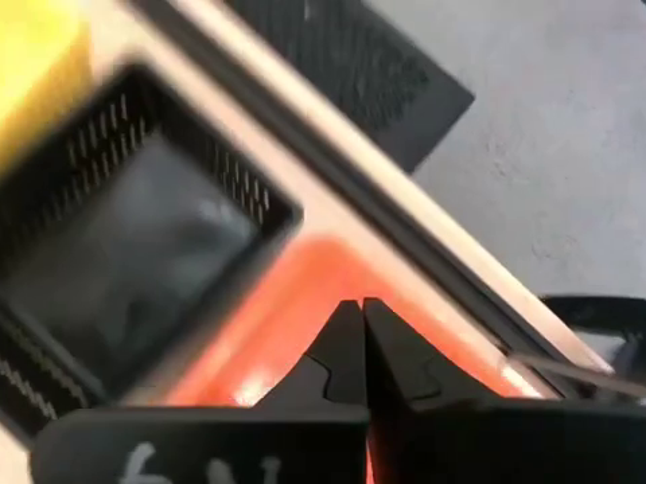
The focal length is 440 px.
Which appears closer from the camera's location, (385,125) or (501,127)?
(385,125)

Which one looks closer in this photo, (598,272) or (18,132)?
(18,132)

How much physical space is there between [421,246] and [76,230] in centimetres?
21.5

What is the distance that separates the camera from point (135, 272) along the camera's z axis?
0.241 metres

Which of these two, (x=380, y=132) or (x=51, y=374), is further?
(x=380, y=132)

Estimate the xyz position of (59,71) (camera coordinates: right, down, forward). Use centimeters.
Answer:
(-12.2, -7.9, 19.9)

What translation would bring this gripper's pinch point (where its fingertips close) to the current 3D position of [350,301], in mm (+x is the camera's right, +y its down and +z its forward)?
(-2, -5, -5)

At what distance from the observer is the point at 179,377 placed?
190mm

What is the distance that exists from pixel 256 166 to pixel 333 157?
0.103m

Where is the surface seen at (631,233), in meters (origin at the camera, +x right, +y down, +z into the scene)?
(0.914, -0.026, 1.304)

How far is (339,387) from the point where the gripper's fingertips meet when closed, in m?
0.047

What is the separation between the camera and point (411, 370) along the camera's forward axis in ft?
0.228

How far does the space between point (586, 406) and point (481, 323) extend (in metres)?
0.288

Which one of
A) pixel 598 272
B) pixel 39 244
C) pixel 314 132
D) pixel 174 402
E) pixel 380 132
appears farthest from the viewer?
pixel 598 272

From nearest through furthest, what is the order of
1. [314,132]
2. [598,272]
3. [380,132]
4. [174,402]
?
1. [174,402]
2. [314,132]
3. [380,132]
4. [598,272]

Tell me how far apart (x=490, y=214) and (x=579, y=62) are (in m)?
0.569

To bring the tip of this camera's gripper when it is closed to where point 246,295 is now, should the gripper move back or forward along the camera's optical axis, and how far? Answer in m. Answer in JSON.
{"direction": "forward", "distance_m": 0.087}

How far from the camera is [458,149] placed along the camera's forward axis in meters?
1.256

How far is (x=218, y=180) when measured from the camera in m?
0.239

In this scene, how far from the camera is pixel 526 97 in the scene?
1.305 metres

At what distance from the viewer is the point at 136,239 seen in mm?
244

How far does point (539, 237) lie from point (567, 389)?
105.5 centimetres

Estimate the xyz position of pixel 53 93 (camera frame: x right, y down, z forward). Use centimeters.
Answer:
(-12.8, -7.0, 20.3)

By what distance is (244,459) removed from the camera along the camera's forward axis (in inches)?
1.40

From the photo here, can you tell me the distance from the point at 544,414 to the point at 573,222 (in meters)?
1.435

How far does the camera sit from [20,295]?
222 millimetres

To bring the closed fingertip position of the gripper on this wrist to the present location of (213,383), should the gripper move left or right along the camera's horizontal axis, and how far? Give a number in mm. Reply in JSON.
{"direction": "left", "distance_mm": 56}
